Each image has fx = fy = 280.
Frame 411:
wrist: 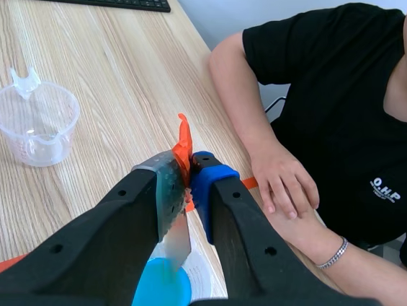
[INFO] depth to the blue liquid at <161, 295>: 34.4 cm
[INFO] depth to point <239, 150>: 54.0 cm
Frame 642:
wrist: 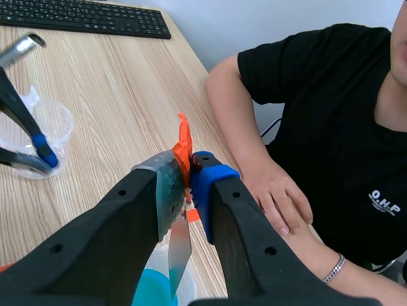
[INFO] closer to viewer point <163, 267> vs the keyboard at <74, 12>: point <163, 267>
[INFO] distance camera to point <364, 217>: 51.6 cm
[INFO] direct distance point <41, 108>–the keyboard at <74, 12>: 38.3 cm
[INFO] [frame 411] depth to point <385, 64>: 45.1 cm
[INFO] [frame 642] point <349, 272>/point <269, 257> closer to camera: point <269, 257>
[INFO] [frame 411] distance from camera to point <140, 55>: 59.3 cm
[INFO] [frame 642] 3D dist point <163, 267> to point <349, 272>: 27.4 cm
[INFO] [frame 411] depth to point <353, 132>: 50.0 cm
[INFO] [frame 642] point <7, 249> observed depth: 34.5 cm
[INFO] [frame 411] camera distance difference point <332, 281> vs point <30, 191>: 7.2 cm
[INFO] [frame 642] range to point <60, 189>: 41.3 cm
